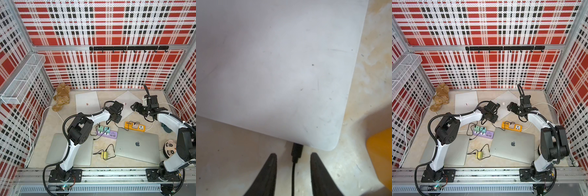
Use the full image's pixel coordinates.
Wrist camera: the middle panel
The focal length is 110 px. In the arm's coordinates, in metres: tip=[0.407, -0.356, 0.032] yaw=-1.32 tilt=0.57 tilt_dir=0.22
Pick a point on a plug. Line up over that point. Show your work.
Plug: at (297, 150)
Spot straight below the gripper: (292, 154)
Error right in the image ~ 0.005 m
Error up in the image ~ 0.004 m
Image right, in the arm's axes = (cos(yaw), sin(yaw)) = (cos(-1.32), sin(-1.32)) = (0.248, -0.969)
Image up, in the arm's axes = (-sin(yaw), cos(yaw)) = (0.969, 0.248)
Move = error right * image right + error up * image up = 0.005 * (0.248, -0.969) + 0.004 * (0.969, 0.248) = (0.005, -0.004) m
Goal = tip + move = (0.407, -0.356) + (0.005, -0.004) = (0.412, -0.360) m
Distance to move = sqrt(0.005**2 + (-0.004)**2) = 0.006 m
Already lined up (within 0.02 m)? 0.006 < 0.02, so yes
